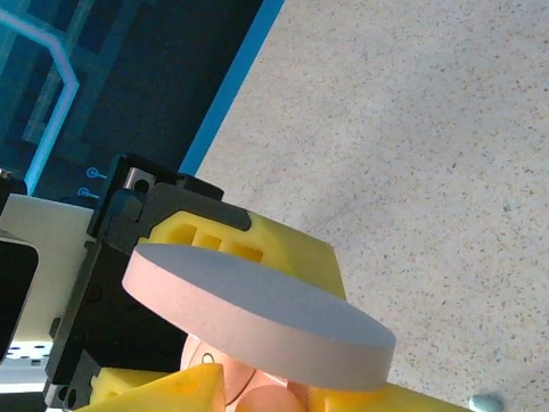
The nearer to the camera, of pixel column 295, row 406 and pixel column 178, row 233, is pixel column 295, row 406.
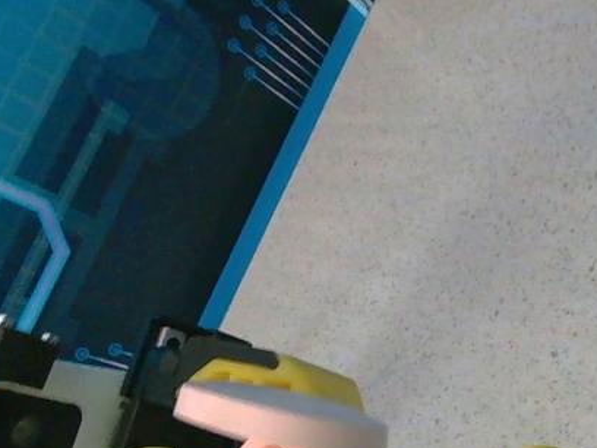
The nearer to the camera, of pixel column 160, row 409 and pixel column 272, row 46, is pixel column 160, row 409.
